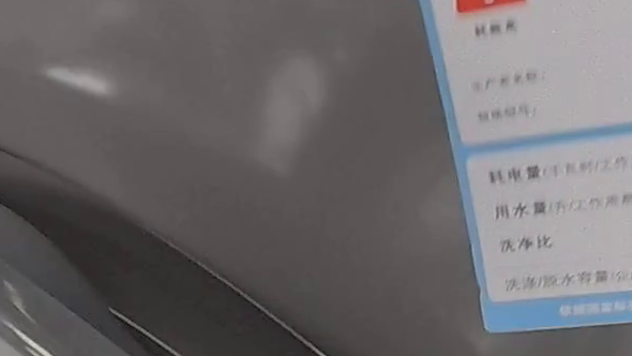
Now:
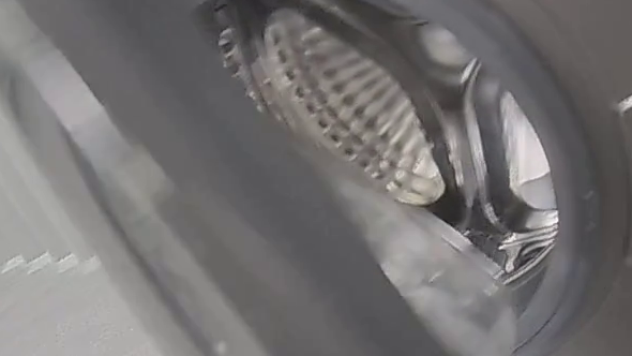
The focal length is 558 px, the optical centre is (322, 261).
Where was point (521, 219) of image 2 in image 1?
out of view
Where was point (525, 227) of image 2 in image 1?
out of view
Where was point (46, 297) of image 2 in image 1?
out of view
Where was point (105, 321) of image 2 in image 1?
out of view
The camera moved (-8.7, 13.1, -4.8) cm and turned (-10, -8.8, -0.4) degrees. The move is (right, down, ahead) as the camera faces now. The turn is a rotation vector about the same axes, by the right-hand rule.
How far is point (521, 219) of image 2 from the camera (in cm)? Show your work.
In image 1: out of view, so can't triangulate
Depth ≈ 62.9 cm
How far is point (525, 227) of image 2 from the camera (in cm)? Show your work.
In image 1: out of view, so can't triangulate
Depth ≈ 63.1 cm
